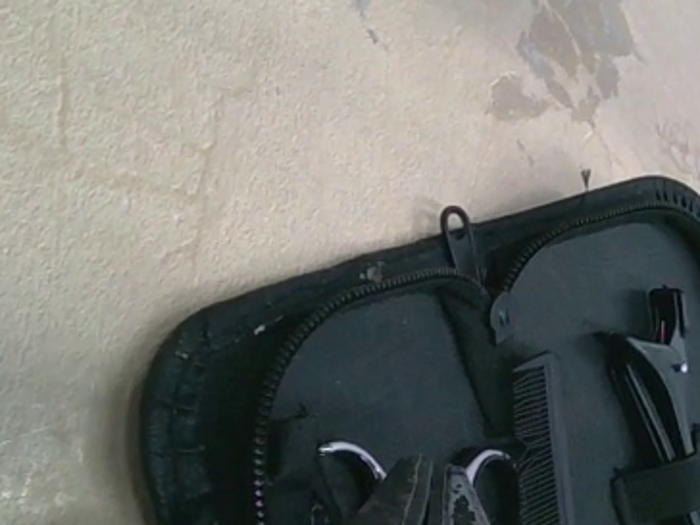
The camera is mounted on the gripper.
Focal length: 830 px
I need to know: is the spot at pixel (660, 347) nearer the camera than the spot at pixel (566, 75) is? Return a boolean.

True

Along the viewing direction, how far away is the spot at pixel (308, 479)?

147 mm.

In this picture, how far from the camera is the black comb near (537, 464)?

196 mm.

